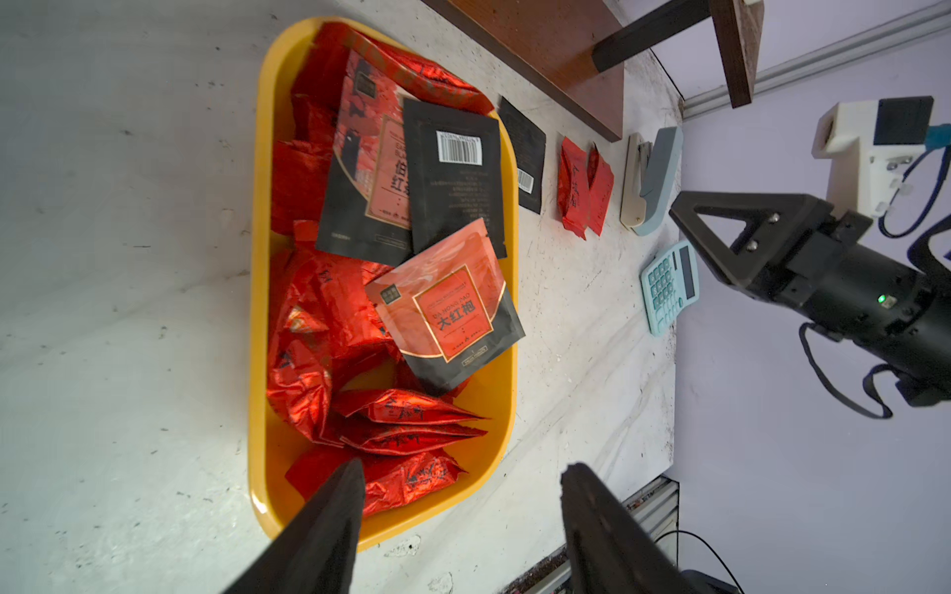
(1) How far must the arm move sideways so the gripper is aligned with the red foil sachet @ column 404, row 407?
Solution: Just about 3.7 centimeters to the left.
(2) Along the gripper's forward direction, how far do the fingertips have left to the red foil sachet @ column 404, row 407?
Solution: Estimated 8.3 centimeters.
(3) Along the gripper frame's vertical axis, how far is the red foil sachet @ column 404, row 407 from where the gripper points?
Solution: It's 5.5 centimeters down in the gripper's frame.
